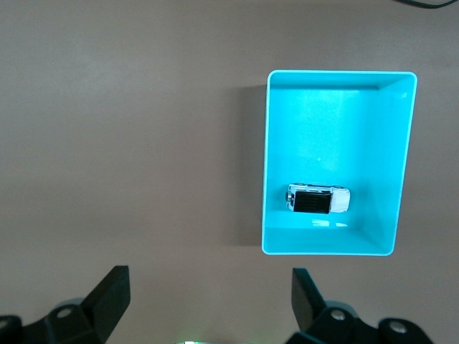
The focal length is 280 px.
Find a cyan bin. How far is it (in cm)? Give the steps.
Location: (401, 158)
Edge pixels: (264, 160), (405, 165)
Apparent size = sqrt((405 - 264)^2 + (165 - 160)^2) = 141 px
Actual size ≈ 25.0 cm
Depth = focal length * actual size / apparent size = 280 * 25.0 / 141 = 49.6 cm
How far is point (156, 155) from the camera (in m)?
0.575
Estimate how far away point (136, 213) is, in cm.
60.0
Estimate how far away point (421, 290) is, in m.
0.624
